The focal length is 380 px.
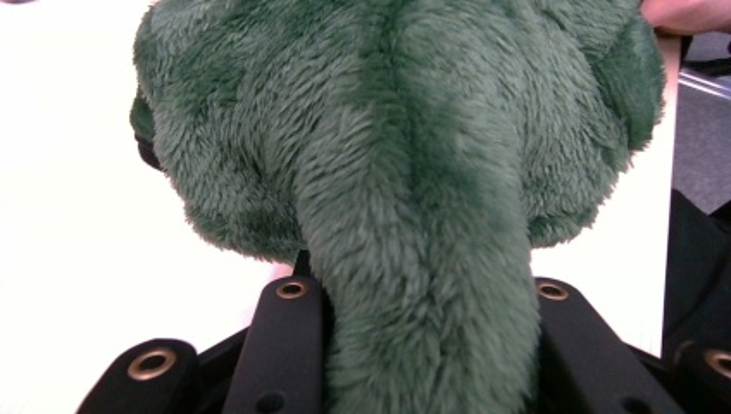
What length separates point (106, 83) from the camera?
266mm

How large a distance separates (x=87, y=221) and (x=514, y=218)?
25.6 centimetres

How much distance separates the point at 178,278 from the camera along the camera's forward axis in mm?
220

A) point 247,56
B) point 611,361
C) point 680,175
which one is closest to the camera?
point 611,361

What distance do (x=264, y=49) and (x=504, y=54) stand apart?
5.0 centimetres

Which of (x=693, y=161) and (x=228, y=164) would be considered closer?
(x=228, y=164)

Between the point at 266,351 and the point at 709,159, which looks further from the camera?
the point at 709,159

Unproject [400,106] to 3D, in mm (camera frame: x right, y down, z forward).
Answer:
(7, -19, 71)

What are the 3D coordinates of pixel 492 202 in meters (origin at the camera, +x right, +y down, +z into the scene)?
(0.022, -0.001, 0.066)

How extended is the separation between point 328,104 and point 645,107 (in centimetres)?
7.3

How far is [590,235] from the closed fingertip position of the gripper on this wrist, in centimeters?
19.3

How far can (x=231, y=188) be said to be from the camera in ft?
0.288

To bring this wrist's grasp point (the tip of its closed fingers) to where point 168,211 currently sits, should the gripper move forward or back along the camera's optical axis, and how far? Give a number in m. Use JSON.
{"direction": "forward", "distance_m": 0.121}

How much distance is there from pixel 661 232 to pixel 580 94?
0.231 metres

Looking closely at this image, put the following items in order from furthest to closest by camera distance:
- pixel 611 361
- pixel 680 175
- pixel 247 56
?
pixel 680 175
pixel 247 56
pixel 611 361

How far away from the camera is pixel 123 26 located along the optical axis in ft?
0.939

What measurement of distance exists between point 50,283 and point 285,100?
22.5cm

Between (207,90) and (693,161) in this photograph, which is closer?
(207,90)

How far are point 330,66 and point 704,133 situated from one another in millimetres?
1355

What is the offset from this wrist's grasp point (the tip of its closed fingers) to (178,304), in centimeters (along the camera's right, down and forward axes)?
(-11.7, 4.8, 10.1)

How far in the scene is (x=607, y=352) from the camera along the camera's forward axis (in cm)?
6.0

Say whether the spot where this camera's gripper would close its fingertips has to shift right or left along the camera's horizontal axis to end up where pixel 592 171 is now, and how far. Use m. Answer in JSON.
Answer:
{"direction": "right", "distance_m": 0.044}

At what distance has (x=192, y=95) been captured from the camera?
82mm

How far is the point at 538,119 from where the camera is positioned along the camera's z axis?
3.16 inches

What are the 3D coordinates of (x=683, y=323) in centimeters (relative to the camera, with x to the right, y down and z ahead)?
(27.3, 10.0, 31.9)

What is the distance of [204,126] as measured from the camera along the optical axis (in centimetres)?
8.3

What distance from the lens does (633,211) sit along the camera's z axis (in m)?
0.256
